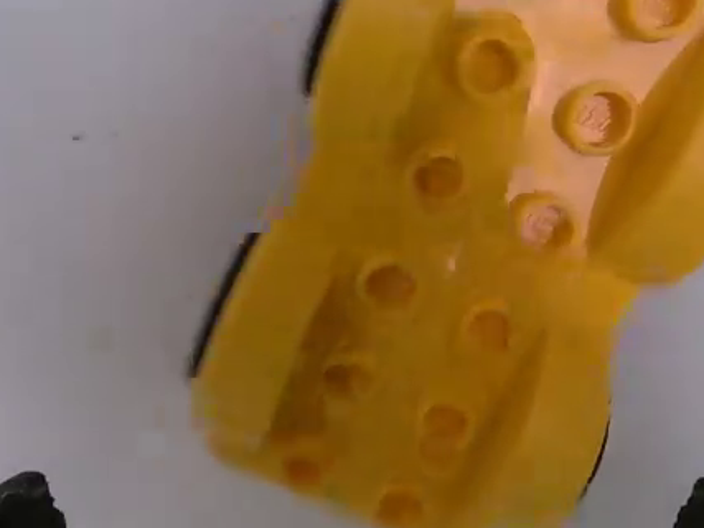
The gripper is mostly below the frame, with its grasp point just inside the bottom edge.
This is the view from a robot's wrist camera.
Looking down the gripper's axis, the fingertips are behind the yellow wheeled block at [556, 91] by 1.1 centimeters.
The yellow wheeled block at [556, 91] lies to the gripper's right.
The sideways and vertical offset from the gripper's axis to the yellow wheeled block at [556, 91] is 2.3 centimeters right and 5.9 centimeters up.
